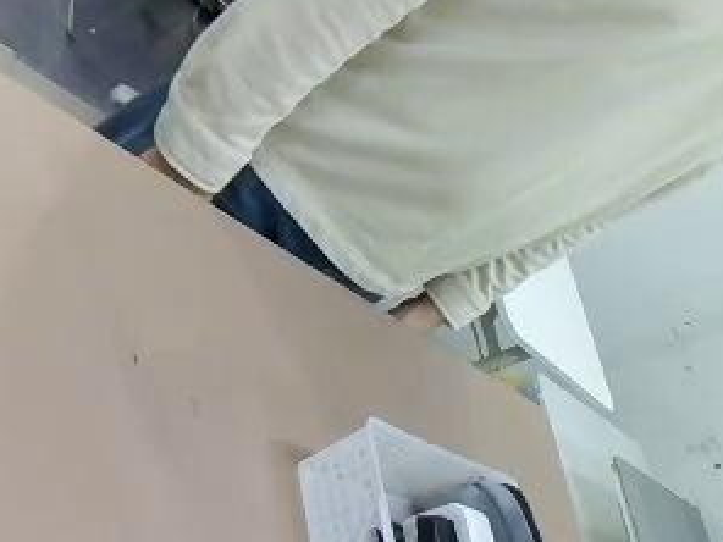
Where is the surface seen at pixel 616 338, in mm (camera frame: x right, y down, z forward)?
(1206, 307, 4071)

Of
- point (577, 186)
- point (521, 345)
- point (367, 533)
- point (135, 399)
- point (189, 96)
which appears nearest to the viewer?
point (135, 399)

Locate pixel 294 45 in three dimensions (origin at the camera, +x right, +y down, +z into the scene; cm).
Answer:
(-5.3, -17.1, 65.7)

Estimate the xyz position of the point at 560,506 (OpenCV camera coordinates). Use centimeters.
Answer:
(27.3, 32.4, 117.1)

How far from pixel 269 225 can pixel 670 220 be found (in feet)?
9.855

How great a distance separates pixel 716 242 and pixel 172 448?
346.1 cm

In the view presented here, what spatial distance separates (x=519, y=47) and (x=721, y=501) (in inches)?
134.19

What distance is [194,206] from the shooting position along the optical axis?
2.261 feet

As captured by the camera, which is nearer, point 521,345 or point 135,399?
point 135,399

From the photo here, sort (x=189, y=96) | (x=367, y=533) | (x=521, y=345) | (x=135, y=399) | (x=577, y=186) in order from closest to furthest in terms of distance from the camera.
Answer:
1. (x=135, y=399)
2. (x=367, y=533)
3. (x=189, y=96)
4. (x=577, y=186)
5. (x=521, y=345)

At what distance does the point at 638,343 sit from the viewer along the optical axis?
4090 mm

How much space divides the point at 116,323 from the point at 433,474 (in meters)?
0.339

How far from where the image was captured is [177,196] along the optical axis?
2.213 ft

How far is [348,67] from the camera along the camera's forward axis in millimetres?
737

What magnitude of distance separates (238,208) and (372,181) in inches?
4.99

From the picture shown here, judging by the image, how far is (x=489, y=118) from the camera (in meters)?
0.739

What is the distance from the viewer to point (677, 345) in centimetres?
402.0

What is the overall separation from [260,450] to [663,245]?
3.287 meters

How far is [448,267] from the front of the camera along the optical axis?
0.898 m

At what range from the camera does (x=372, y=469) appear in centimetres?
61.5

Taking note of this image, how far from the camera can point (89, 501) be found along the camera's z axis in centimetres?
46.5

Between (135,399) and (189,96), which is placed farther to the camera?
(189,96)

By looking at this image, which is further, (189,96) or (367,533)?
(189,96)
